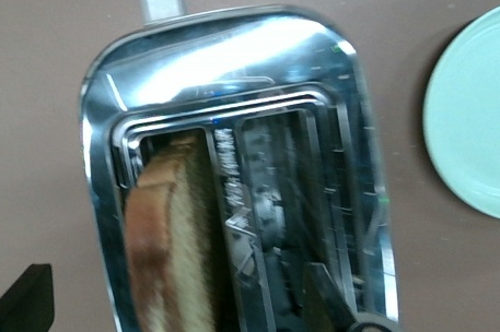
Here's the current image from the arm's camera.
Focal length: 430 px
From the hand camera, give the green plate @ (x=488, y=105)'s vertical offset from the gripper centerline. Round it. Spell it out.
five centimetres up
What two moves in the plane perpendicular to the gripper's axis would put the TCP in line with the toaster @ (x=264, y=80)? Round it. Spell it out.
four centimetres to the right and seven centimetres up
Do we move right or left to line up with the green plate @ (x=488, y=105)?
right
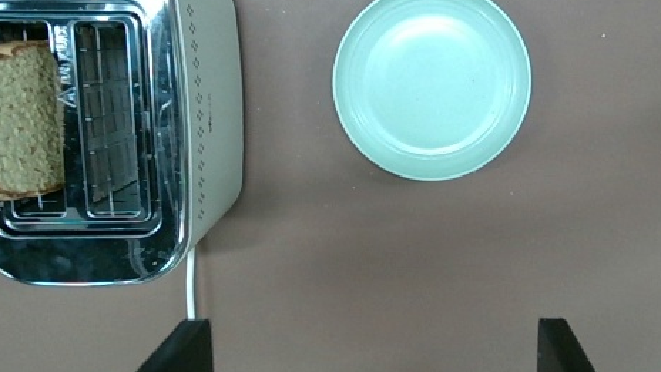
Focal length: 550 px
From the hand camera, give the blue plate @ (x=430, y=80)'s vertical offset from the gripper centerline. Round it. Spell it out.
seven centimetres up
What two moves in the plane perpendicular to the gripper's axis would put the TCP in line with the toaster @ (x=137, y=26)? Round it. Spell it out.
eighteen centimetres to the left and eleven centimetres up
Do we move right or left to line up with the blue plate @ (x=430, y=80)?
right
